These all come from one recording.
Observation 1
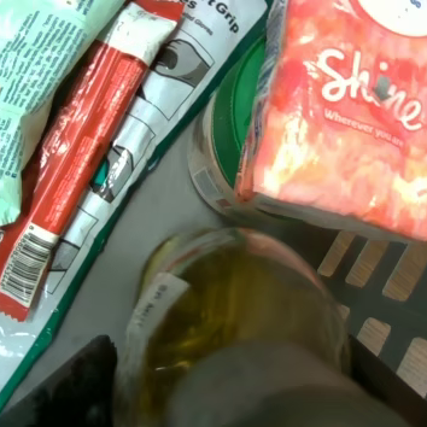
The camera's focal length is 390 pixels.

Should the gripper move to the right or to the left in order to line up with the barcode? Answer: Left
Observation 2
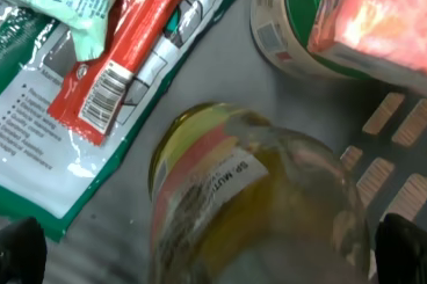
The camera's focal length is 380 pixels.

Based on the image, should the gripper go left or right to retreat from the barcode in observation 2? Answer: Right
